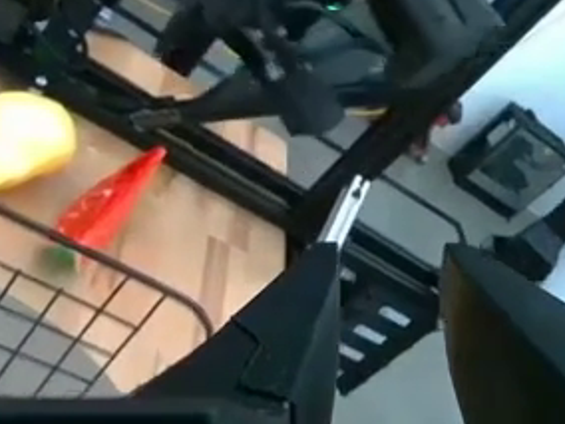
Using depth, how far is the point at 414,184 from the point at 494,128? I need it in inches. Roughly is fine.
approximately 24 inches
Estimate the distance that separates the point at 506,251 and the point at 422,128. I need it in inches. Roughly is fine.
approximately 9 inches
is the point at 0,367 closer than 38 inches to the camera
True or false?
true
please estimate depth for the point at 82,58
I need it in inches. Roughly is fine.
approximately 27 inches
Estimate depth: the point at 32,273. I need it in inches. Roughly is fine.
approximately 21 inches
